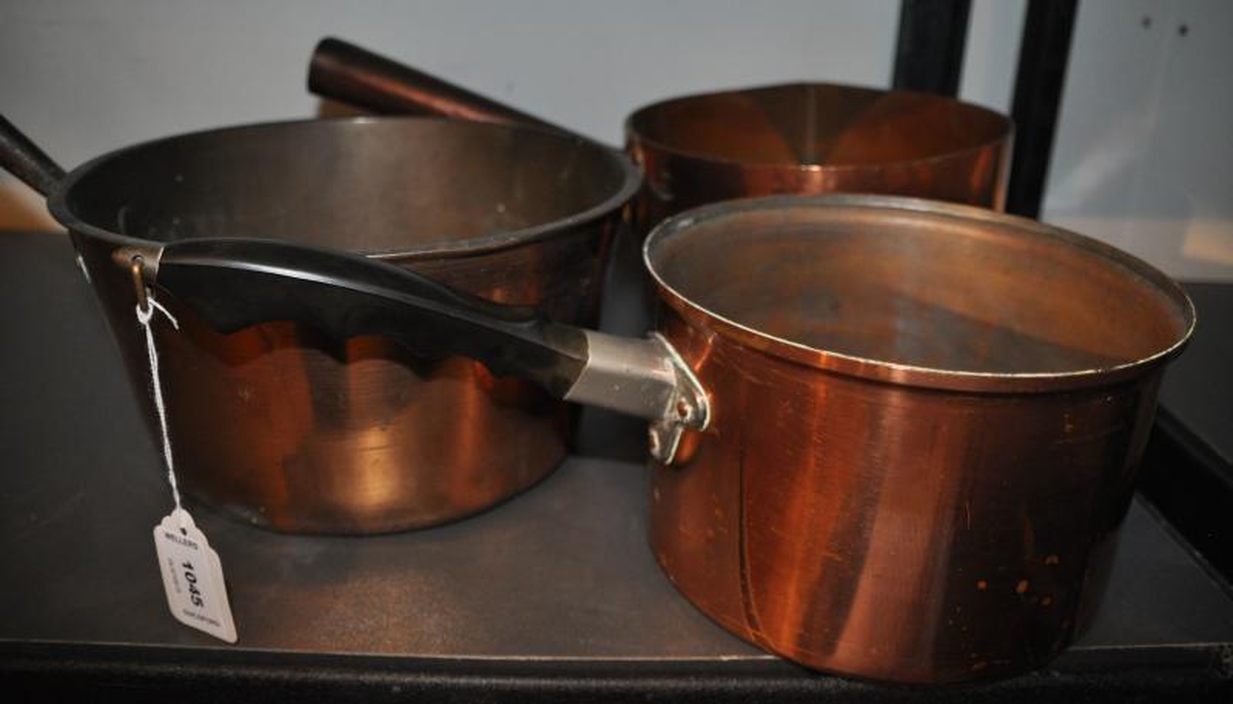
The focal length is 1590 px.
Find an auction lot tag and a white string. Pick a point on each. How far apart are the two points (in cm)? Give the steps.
Auction lot tag: pixel (193, 576), depth ≈ 51.1 cm
White string: pixel (159, 388), depth ≈ 50.7 cm
Offset in the image plane ≈ 6.1 cm
Depth offset = 51.1 − 50.7 = 0.4 cm
Straight-line distance = √(offset in the image plane² + depth offset²) = √(6.1² + 0.4²) = 6.1 cm
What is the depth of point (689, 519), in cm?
51.1
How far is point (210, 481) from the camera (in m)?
0.55
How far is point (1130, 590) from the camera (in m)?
0.55
